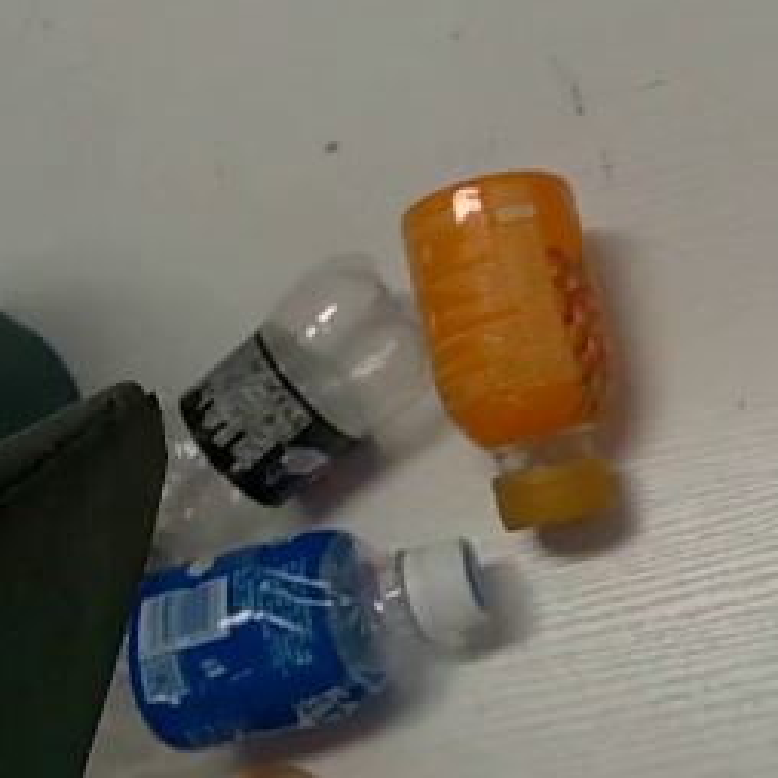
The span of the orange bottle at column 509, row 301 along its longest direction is 4.6 inches.
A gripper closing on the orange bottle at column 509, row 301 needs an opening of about 2.4 inches.
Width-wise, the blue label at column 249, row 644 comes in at 3.1 inches.
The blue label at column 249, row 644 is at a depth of 15.1 inches.
